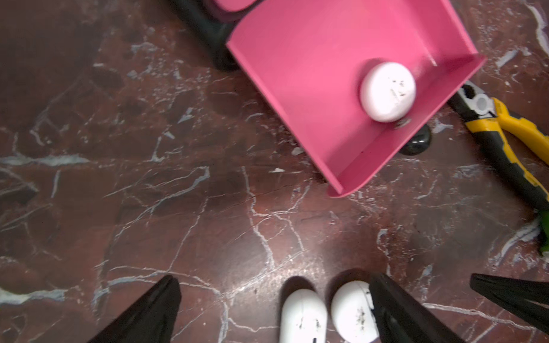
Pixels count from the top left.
Input: What's the camera depth reading for the bottom tray at [314, 67]? In inches, please. Leave out the unit.
Output: 7.2
Input: Who is nearer to the camera, the spot at [211, 21] or the spot at [343, 58]?
Output: spot at [211, 21]
Input: Distance of the spot at [123, 145] relative to the bottom tray at [314, 67]? In inches, please. Leave out the unit.
Output: 7.1
Input: Depth estimate for the spot at [209, 192], please. In inches, please. Leave out the unit.
Output: 7.1
Input: What distance is the spot at [123, 145] from the camera at? In inches, please. Leave out the unit.
Output: 6.8
